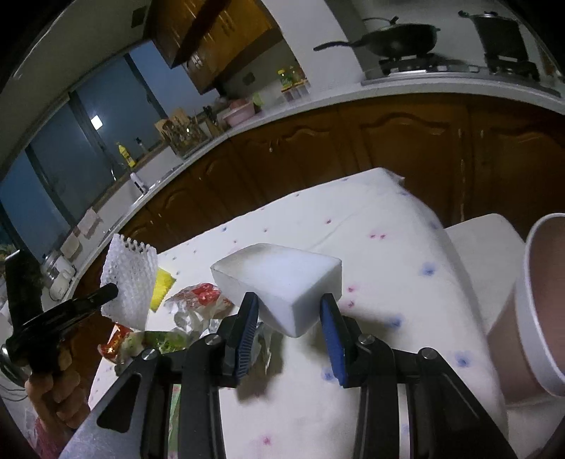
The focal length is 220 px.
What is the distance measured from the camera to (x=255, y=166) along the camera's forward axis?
1339mm

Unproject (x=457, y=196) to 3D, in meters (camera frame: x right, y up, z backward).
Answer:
(0.550, 0.150, -0.533)

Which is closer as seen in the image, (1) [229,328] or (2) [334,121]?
(1) [229,328]

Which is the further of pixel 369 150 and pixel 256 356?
pixel 369 150

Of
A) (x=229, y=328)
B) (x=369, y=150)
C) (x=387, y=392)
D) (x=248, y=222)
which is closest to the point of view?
(x=387, y=392)

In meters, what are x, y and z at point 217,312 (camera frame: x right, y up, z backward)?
(-0.092, -0.092, -0.267)

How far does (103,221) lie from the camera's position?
1312 millimetres

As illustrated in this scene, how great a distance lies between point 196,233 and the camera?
4.402 feet

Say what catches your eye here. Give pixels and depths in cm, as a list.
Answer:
- white foam block [282,282]: 12.1 cm

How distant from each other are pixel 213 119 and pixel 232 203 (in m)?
0.787

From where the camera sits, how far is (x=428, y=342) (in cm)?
13.8

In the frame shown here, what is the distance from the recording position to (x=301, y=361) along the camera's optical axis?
0.183 m

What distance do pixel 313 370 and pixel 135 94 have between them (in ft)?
7.695

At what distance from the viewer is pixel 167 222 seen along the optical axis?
1.216 meters

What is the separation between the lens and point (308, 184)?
109.4cm

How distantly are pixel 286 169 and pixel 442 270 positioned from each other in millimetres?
1060

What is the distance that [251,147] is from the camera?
121.4 cm

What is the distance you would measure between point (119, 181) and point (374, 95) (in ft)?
5.969
